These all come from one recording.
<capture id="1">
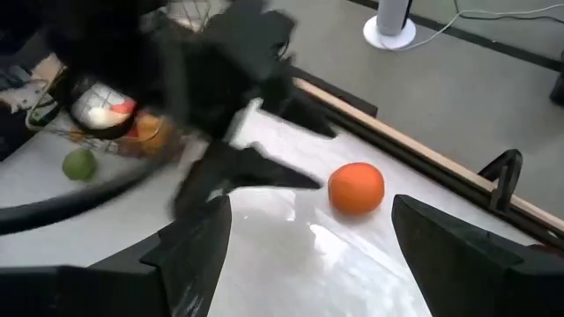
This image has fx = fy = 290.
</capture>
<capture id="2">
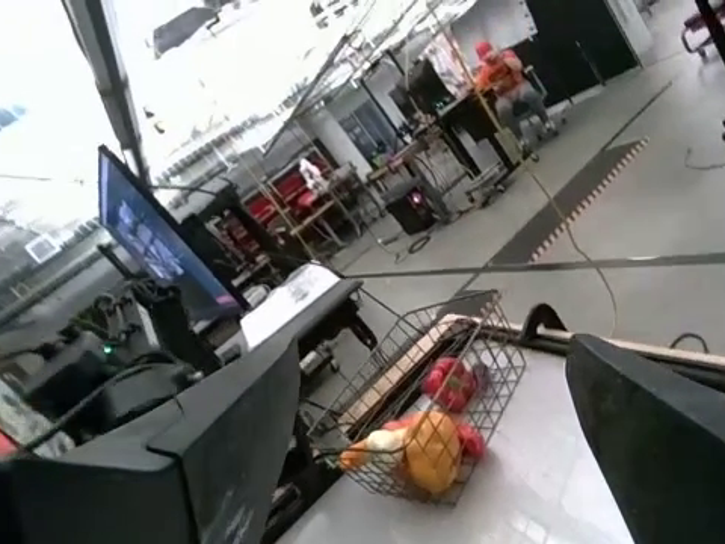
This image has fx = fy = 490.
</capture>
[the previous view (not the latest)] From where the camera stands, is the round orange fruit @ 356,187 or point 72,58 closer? point 72,58
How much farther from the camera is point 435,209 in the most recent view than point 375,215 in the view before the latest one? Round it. 512 cm
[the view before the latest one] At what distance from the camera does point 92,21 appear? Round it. 16 cm
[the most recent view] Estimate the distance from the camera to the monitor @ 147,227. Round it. 121 cm
